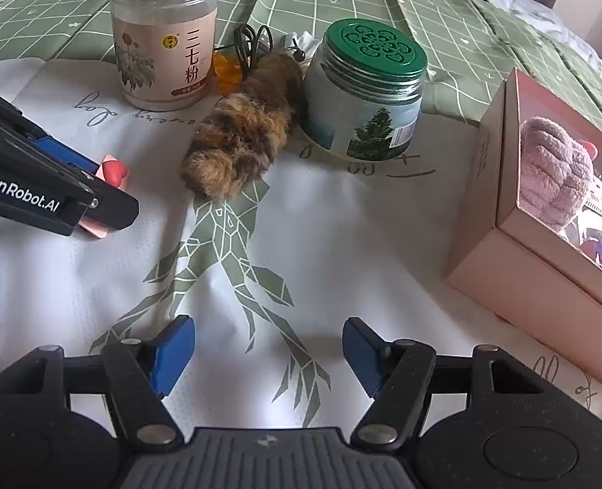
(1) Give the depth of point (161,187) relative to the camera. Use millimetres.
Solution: Point (161,187) sits about 205mm away.
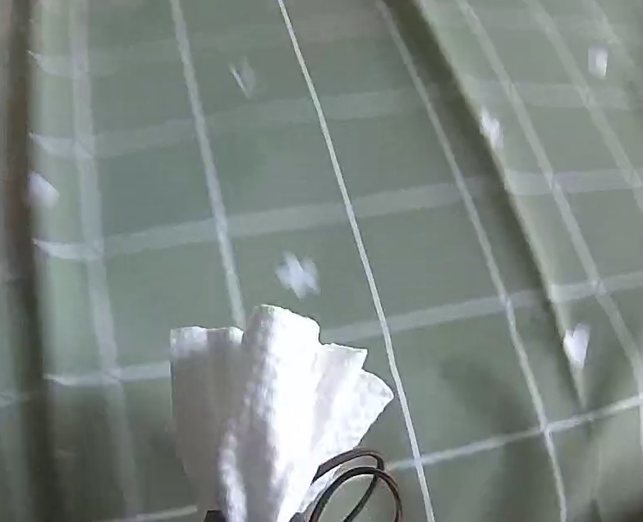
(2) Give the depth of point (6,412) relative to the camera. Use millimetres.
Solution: Point (6,412) sits about 189mm away.
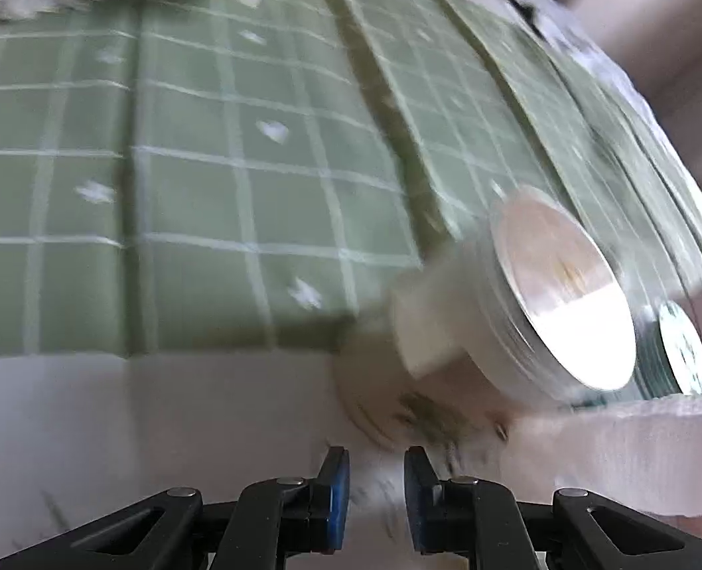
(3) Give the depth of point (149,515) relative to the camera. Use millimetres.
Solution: Point (149,515) sits about 78mm away.
